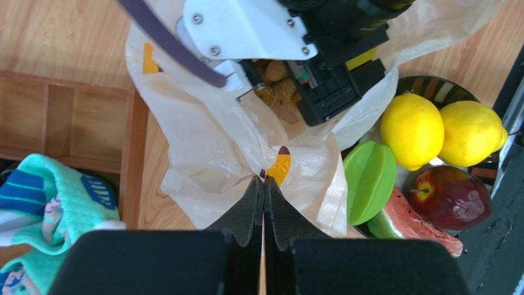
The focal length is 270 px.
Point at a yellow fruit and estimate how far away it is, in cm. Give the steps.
Location: (473, 136)
Endpoints: (472, 165), (474, 101)
Size in the image = √((474 − 472)² + (165 − 101)²) = 64 px
True size ≈ 7.2 cm
Distance from the camera = focal length × true size ÷ size in the image = 270 × 7.2 ÷ 64 = 30.4 cm
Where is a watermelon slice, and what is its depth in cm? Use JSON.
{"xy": [397, 224], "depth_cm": 30.2}
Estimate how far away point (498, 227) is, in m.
0.38
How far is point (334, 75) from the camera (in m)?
0.19
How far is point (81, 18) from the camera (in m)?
0.31
